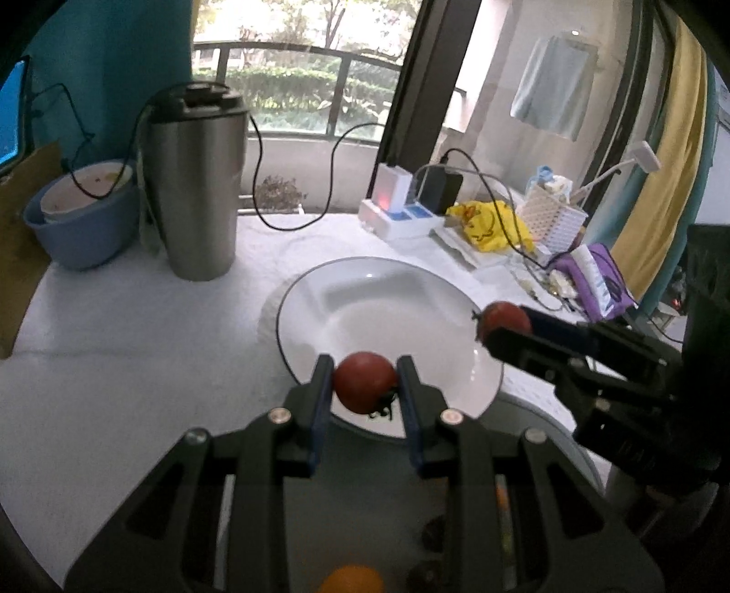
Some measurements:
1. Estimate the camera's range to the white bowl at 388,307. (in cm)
25.4 cm
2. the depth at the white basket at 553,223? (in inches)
14.9 in
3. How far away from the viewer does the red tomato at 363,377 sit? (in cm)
10.6 cm
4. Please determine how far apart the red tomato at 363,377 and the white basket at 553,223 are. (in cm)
44.4 cm
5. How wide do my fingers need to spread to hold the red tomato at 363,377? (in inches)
0.9 in
